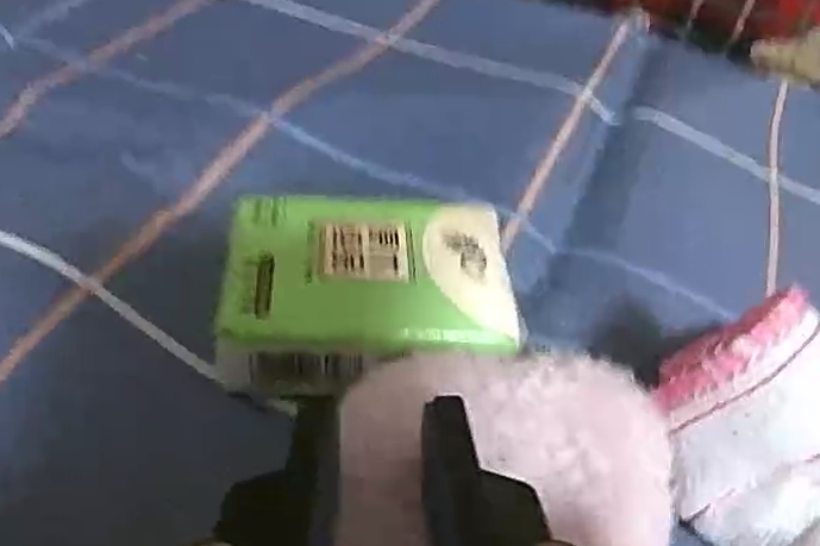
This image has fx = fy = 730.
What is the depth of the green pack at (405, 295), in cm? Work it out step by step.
Real span ≈ 6.6 cm
Edge pixels: (221, 295), (513, 295)
Span in pixels = 513 − 221 = 292 px
Depth = focal length × real span / span in pixels = 730 × 6.6 / 292 = 16.5 cm
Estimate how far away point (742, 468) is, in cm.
13.0
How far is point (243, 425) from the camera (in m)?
0.16
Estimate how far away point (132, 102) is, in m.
0.26
